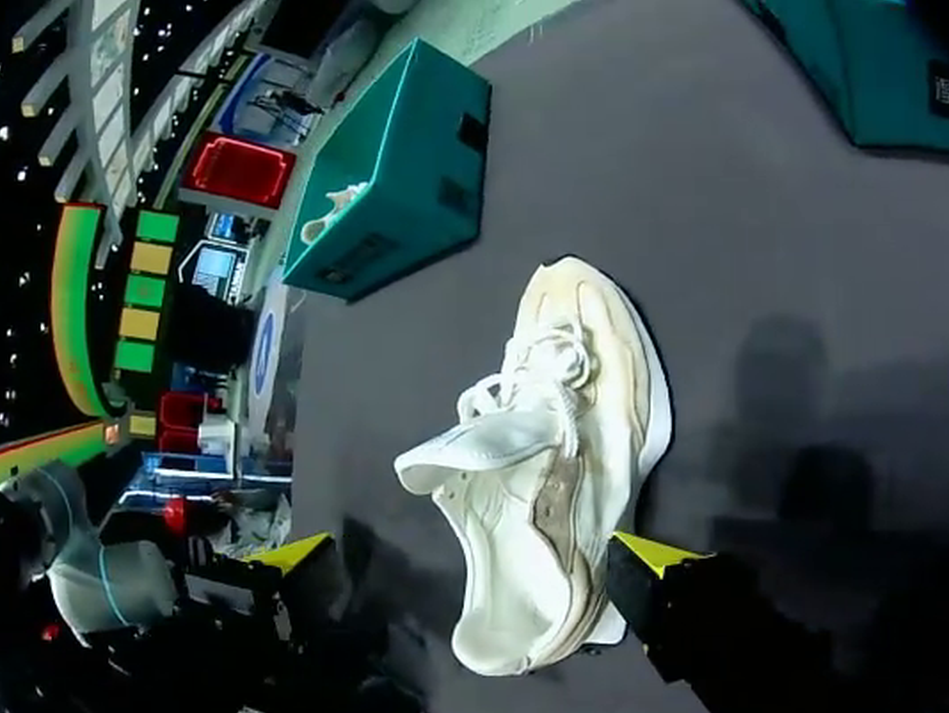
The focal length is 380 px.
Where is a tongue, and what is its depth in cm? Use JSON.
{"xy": [493, 441], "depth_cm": 16.3}
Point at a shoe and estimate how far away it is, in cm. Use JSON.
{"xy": [553, 450], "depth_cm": 18.3}
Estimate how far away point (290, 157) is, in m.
5.674
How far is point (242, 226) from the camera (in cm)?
596.2
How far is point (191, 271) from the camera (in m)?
5.517
